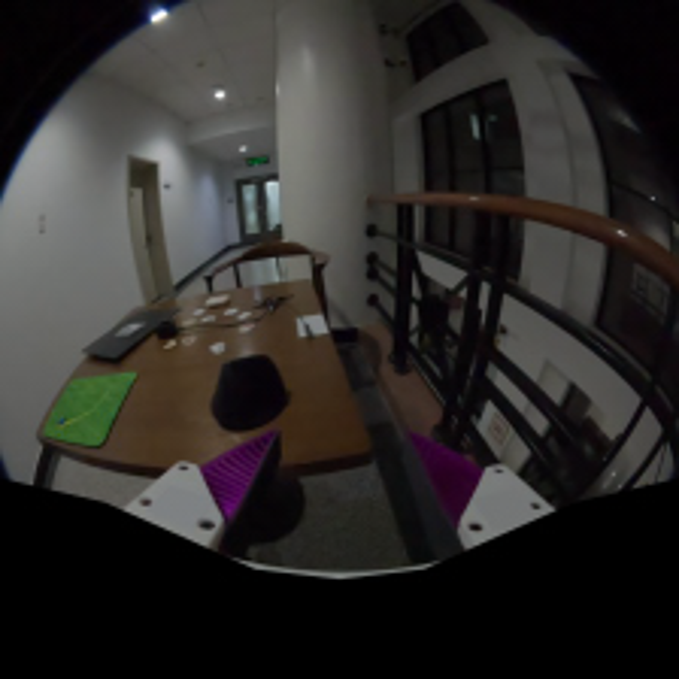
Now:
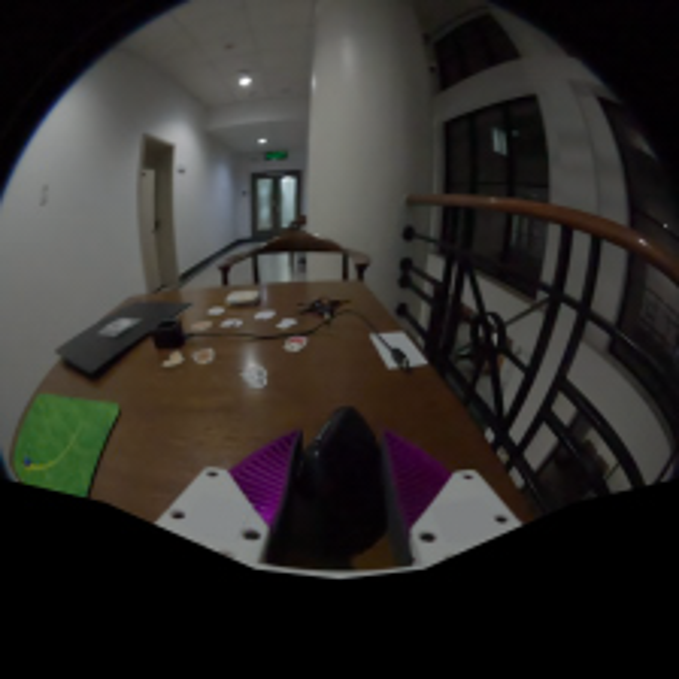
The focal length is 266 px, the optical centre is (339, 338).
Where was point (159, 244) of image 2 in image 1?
[152, 257]
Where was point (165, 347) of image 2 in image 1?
[164, 337]
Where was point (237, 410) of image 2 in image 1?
[205, 365]
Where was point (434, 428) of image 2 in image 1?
[313, 368]
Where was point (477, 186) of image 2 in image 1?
[456, 174]
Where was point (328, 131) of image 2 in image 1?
[293, 145]
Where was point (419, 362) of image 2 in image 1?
[321, 331]
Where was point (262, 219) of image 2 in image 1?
[249, 224]
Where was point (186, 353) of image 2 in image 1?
[178, 339]
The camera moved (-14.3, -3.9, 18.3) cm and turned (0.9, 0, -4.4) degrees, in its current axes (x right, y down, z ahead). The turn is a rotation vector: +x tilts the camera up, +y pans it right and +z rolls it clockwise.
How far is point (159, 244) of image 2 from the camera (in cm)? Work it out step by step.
Match in image 1: (152, 257)
Lens distortion: too large to triangulate
Depth ≈ 283.1 cm
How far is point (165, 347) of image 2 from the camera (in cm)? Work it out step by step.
Match in image 1: (164, 337)
Lens distortion: too large to triangulate
Depth ≈ 36.6 cm
